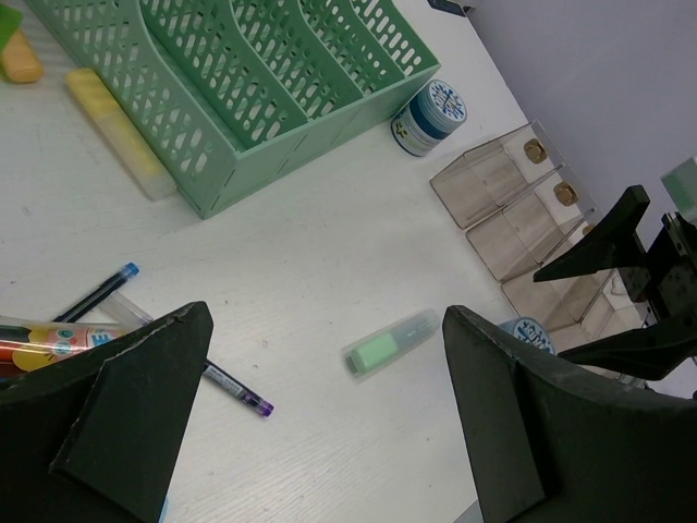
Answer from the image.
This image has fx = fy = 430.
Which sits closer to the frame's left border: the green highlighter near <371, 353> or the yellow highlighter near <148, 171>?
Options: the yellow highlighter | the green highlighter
the yellow highlighter
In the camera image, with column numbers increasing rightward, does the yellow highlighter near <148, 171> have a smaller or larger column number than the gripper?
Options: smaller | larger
smaller
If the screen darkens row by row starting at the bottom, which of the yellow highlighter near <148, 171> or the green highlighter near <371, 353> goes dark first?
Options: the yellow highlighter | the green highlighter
the green highlighter
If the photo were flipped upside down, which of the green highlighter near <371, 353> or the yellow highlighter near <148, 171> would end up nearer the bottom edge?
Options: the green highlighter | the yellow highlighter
the yellow highlighter
